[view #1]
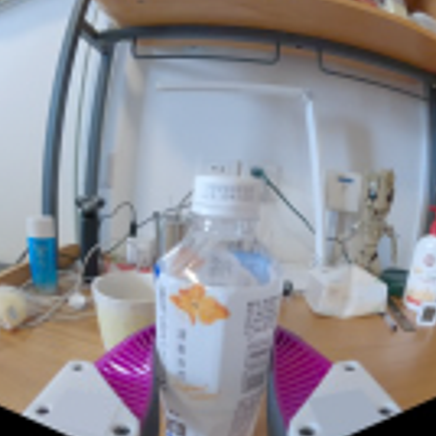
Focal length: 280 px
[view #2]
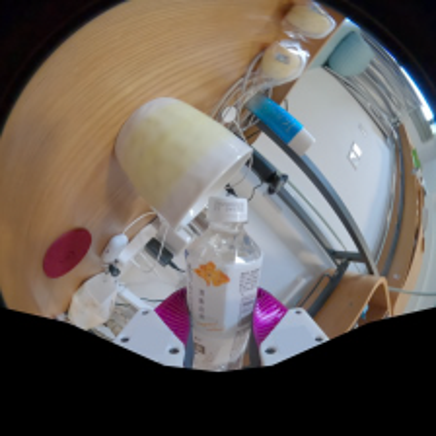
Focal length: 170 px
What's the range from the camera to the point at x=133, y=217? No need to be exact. 255 millimetres.
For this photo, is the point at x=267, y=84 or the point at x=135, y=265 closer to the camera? The point at x=267, y=84.
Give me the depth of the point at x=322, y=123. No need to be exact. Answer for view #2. 589 millimetres.
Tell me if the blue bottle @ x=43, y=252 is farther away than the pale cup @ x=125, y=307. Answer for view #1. Yes.
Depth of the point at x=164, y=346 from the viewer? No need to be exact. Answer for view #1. 108 millimetres.
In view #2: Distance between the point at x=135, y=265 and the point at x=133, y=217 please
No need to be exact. 261 millimetres.
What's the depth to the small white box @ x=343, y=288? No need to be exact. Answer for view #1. 422 millimetres.
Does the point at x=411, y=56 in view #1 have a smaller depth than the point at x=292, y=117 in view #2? No.
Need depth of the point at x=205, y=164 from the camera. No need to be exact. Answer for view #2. 89 millimetres.
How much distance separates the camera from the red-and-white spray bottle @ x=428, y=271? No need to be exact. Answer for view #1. 392 millimetres.
